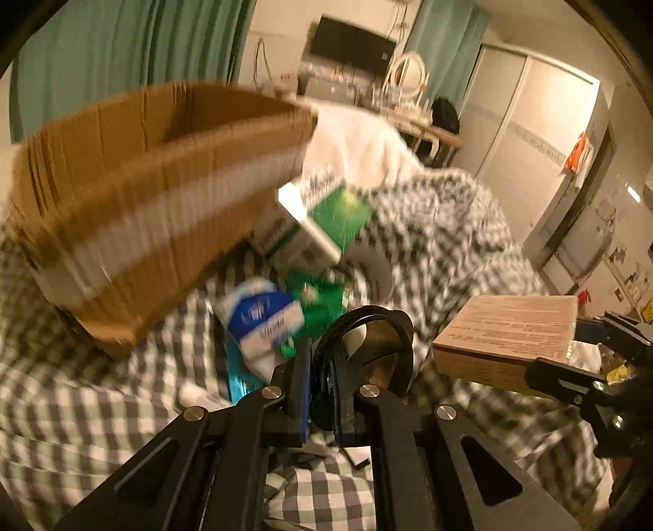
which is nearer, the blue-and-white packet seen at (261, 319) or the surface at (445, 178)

the blue-and-white packet seen at (261, 319)

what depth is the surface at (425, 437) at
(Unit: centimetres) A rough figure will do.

6 centimetres

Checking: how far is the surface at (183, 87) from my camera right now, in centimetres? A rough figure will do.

24 centimetres

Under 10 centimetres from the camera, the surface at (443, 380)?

no

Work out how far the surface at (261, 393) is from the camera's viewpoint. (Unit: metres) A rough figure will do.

0.08 metres

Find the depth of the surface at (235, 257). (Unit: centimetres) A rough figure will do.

25 centimetres

